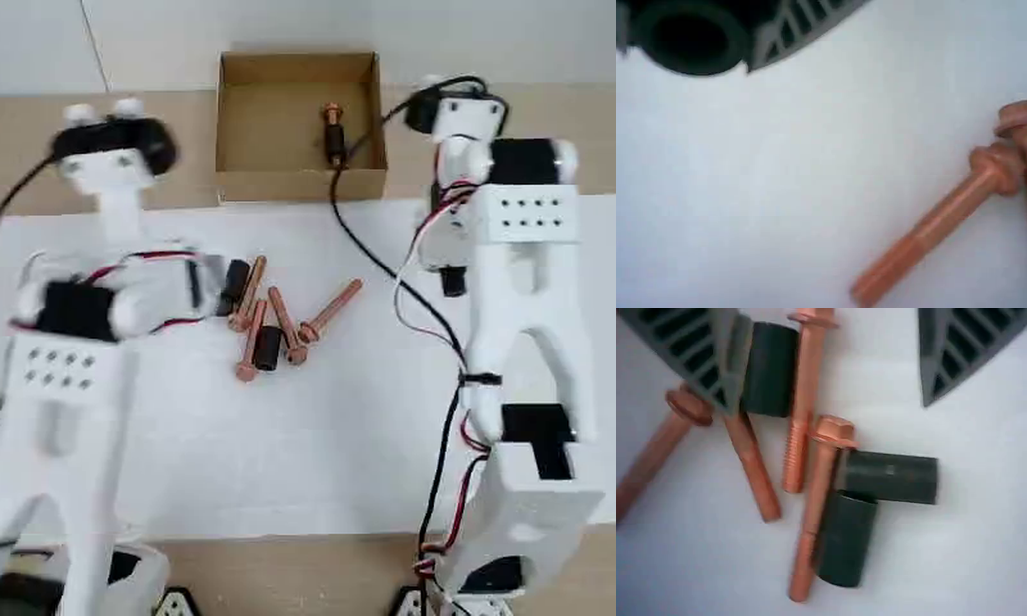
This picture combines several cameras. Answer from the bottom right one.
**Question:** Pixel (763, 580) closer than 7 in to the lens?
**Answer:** no

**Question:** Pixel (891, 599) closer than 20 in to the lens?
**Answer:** yes

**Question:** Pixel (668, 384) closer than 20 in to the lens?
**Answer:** yes

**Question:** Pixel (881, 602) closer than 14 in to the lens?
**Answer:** yes

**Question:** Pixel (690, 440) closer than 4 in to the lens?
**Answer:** no

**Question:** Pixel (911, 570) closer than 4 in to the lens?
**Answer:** no

